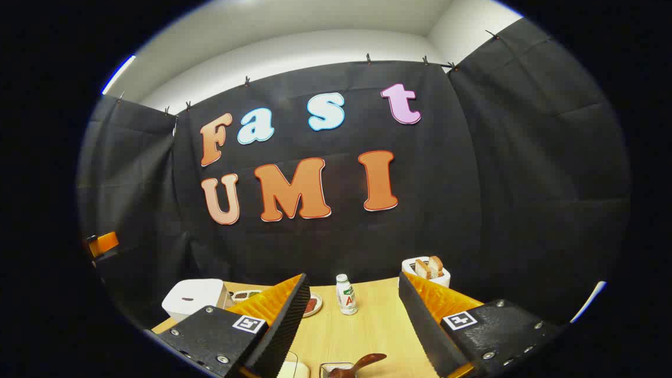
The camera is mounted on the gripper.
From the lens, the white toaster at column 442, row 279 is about 40.0 cm away.
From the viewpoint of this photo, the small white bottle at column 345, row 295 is 50.2 cm away.
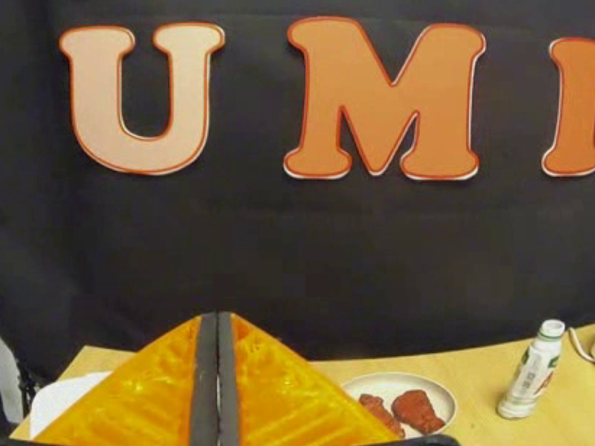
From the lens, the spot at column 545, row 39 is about 73.1 cm away.
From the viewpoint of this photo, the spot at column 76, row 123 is 79.8 cm away.
